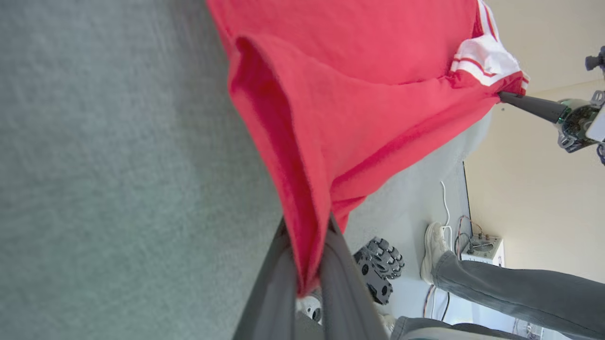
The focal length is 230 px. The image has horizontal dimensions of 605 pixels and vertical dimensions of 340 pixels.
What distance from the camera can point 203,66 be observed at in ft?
0.29

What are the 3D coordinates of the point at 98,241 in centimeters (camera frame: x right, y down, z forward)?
(-6.6, 2.6, 7.2)

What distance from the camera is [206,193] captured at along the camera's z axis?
0.306 feet

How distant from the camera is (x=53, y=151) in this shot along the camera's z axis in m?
0.06

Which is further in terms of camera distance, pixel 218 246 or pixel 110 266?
pixel 218 246

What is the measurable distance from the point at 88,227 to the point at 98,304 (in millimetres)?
29

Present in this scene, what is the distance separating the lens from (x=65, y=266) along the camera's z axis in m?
0.07

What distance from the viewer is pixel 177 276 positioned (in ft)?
0.30

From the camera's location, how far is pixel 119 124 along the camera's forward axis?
74 millimetres

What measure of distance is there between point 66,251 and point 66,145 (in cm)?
3.3

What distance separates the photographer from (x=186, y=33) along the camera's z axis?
8.3 cm

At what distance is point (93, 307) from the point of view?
0.245 feet

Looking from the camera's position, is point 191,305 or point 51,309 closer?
point 51,309

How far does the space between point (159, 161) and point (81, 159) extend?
2.1cm

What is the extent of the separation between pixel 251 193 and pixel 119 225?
0.05m

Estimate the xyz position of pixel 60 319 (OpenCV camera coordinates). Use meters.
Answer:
(-0.078, 0.051, 0.069)

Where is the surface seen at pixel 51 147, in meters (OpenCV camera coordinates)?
(-0.073, -0.004, 0.064)

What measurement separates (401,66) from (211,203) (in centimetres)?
17.0

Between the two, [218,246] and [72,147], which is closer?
[72,147]

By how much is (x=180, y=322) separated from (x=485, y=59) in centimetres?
35.5

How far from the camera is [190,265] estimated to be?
9.4 centimetres
